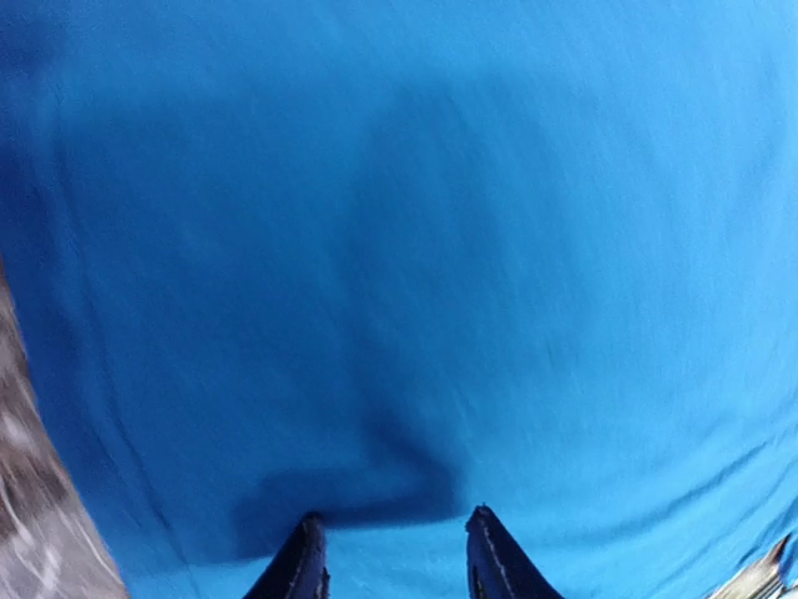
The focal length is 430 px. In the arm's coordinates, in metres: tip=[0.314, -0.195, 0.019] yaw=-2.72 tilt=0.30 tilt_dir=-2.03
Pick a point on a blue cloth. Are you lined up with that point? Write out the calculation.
Blue cloth: pixel (389, 267)
Where the gripper would land: (395, 519)
Error right in the image: about -0.001 m
Error up in the image: about 0.062 m
Image right, in the arm's axes = (cos(yaw), sin(yaw)) = (cos(-2.72), sin(-2.72)) = (-0.912, -0.409)
Image up, in the arm's axes = (-sin(yaw), cos(yaw)) = (0.409, -0.912)
Move = error right * image right + error up * image up = -0.001 * (-0.912, -0.409) + 0.062 * (0.409, -0.912) = (0.026, -0.056) m
Goal = tip + move = (0.314, -0.195) + (0.026, -0.056) = (0.340, -0.251) m
Length of the move = sqrt(0.026^2 + (-0.056)^2) = 0.062 m
Lined up (within 0.02 m)? 0.062 >= 0.02, so no
